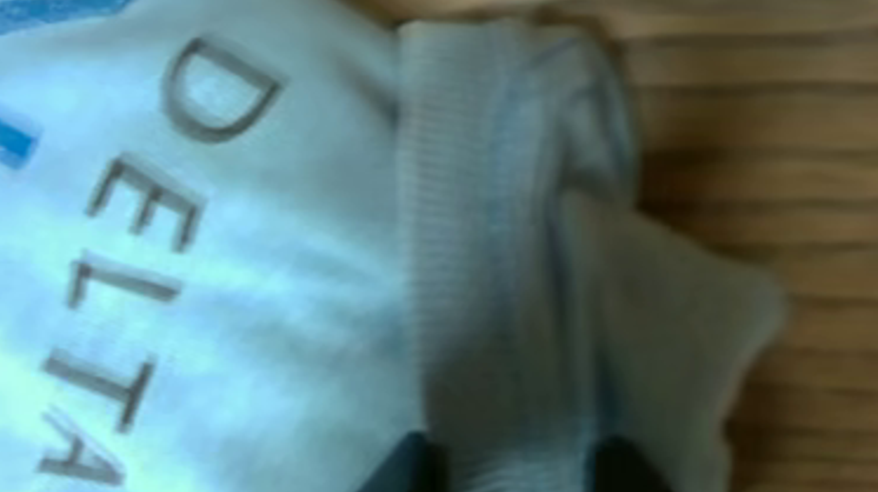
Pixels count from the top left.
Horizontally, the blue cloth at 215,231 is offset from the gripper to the left.
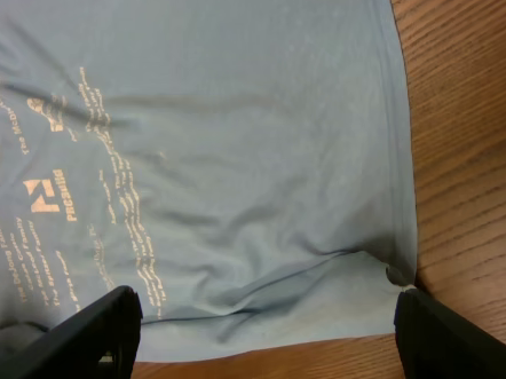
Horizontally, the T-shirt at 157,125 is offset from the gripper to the left.
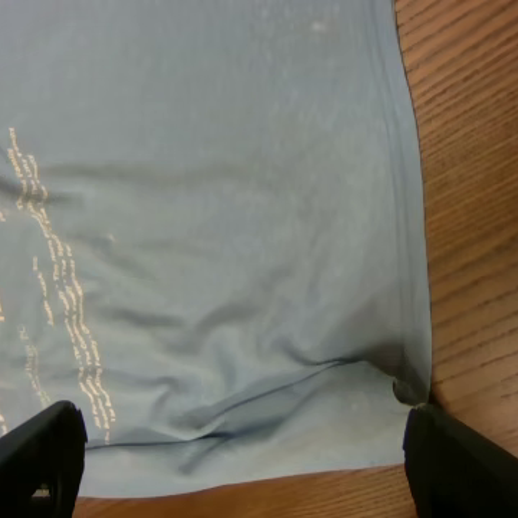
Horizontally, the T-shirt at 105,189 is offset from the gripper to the left.
